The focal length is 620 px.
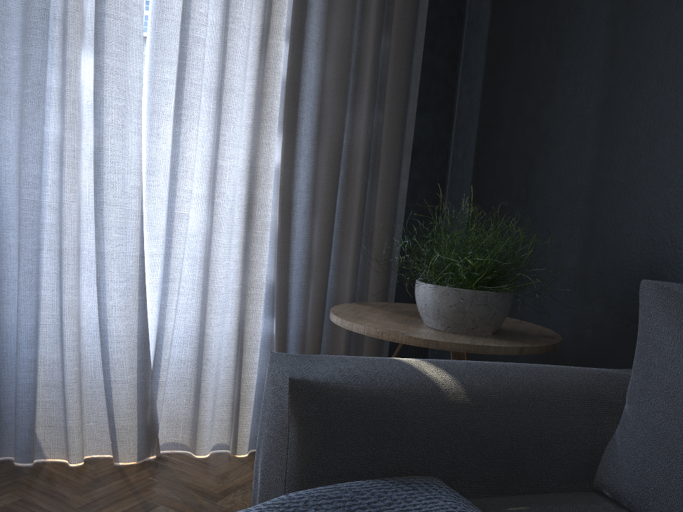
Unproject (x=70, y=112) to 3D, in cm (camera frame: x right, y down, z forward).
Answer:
(-81, -43, 186)

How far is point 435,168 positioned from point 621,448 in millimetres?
1622

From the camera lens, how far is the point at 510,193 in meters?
2.06

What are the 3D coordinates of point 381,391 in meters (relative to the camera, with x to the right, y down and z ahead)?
(0.07, 0.23, 1.04)

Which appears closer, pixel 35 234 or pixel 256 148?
pixel 35 234

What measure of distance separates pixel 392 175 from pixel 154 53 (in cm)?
88

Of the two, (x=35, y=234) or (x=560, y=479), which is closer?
(x=560, y=479)

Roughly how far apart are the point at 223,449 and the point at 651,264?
4.89ft

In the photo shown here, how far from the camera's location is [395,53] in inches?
85.4

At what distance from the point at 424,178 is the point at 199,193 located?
90 centimetres

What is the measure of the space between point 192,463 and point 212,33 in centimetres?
141

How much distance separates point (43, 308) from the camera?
1919 millimetres

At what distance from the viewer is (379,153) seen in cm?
224

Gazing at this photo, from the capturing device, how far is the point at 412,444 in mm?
1027

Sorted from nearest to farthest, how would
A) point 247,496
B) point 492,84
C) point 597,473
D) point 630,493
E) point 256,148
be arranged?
point 630,493 < point 597,473 < point 247,496 < point 256,148 < point 492,84

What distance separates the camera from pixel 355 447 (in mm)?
1014

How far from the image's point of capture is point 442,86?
8.09ft

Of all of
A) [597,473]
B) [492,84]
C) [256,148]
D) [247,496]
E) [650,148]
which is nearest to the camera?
[597,473]

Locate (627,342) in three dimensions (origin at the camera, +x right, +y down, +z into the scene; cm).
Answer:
(70, 21, 151)

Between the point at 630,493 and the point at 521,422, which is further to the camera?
the point at 521,422

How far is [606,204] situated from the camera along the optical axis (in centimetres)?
162

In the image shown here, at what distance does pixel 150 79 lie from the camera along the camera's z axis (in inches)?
78.2

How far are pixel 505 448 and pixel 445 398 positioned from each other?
133 millimetres
